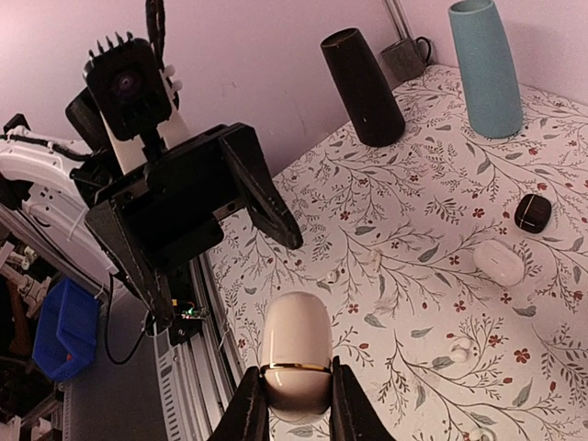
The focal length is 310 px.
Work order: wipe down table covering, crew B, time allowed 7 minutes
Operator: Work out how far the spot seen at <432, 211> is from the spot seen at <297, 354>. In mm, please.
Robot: 385
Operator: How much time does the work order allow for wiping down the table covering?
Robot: 7 minutes
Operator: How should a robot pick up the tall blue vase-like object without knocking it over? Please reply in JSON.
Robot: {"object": "tall blue vase-like object", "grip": "close the fingers gently around the middle of its body", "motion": "lift slowly and keep it upright", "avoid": "pushing on its top edge"}
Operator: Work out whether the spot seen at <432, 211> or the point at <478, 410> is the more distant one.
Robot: spot seen at <432, 211>
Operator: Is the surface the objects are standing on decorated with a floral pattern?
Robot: Yes, it is.
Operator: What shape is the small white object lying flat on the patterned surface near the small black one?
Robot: It is a smooth, rounded oval.
